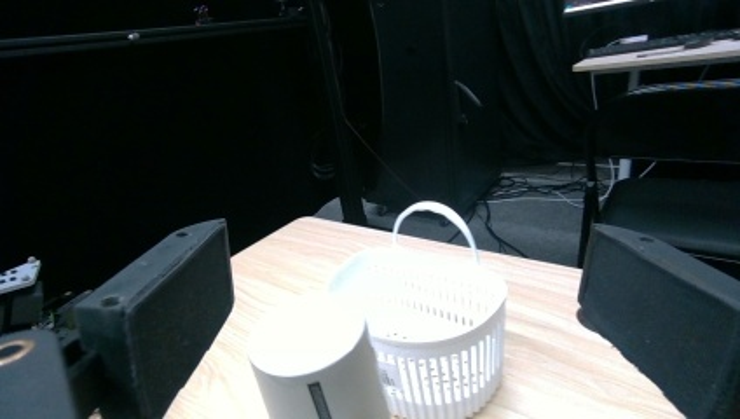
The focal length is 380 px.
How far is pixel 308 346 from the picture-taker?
165 millimetres

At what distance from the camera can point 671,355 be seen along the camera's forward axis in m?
0.069

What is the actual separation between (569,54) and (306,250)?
6.170 ft

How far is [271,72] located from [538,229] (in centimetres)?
137.5

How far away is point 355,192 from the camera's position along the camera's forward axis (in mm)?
1818

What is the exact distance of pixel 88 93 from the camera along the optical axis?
3.429ft

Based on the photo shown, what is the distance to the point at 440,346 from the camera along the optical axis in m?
0.268

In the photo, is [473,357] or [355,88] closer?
[473,357]

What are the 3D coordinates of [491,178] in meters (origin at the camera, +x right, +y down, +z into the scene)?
(0.709, -0.183, 2.185)

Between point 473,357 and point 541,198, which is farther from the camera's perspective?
point 541,198

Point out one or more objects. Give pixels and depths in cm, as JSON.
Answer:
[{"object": "basket", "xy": [437, 322], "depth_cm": 39.7}, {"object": "grey lid", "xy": [318, 367], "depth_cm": 15.4}]

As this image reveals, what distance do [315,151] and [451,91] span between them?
2.231ft

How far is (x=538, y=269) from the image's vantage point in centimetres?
48.4

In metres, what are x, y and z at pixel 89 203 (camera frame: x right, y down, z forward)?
(-0.803, -0.021, 1.083)

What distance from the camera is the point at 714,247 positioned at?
777 mm

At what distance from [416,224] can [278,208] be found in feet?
2.382

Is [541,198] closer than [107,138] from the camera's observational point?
No

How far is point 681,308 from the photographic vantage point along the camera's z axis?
0.220 feet
